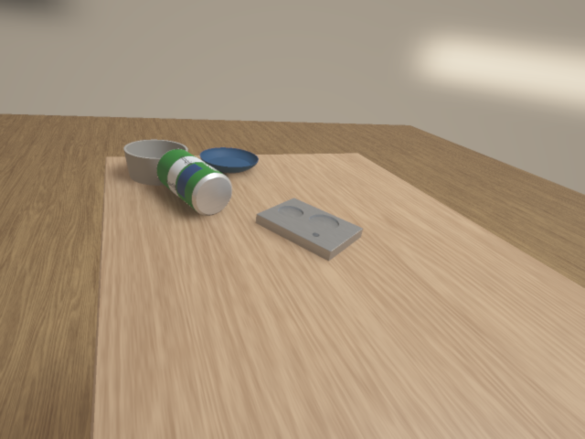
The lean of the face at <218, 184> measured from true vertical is 0 deg.
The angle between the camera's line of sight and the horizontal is 28 deg.
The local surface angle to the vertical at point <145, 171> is 6 deg.
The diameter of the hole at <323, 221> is 4.5 cm.
